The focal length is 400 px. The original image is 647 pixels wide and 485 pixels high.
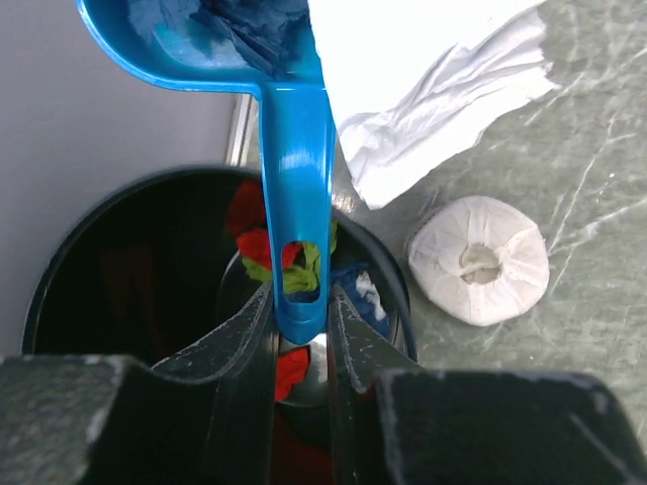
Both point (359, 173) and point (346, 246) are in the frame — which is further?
point (346, 246)

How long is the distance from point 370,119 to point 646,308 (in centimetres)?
45.5

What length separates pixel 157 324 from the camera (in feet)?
1.10

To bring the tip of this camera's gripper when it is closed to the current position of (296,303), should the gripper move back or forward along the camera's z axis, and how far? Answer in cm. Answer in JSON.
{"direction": "back", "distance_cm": 3.1}

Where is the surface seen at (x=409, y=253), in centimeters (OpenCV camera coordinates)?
(7.4, 0.7, 33.4)

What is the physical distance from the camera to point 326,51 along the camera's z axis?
88mm

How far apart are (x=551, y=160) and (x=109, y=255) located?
431 millimetres

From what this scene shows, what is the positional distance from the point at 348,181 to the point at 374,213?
48 mm

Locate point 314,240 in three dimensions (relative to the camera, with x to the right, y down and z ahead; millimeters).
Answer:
(-2, -1, 115)

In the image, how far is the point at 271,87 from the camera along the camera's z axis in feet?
0.32

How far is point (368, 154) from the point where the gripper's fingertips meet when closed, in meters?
0.07

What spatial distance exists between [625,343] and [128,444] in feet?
1.65

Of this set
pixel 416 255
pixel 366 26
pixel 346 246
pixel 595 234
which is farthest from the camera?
pixel 595 234

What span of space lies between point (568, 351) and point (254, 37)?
448mm

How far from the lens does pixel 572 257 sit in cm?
41.5

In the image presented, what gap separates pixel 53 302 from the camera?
22.6 cm

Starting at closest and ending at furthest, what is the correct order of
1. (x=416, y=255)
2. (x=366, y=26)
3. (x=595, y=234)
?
(x=366, y=26) < (x=416, y=255) < (x=595, y=234)

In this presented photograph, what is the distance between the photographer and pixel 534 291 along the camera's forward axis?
318mm

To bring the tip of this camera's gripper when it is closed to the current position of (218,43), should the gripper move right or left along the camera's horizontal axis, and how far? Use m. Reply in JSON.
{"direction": "left", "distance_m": 0.021}

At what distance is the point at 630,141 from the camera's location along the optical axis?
0.41 metres

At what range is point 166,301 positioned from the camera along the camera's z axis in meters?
0.34

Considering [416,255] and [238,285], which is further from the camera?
[238,285]

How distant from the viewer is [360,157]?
0.318ft

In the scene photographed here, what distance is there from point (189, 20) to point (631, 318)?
1.584 feet

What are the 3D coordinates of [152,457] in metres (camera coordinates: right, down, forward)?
(-0.013, 0.016, 0.030)

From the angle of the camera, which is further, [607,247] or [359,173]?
[607,247]

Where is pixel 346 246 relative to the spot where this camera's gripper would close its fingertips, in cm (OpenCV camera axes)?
(2.9, -1.7, 23.7)
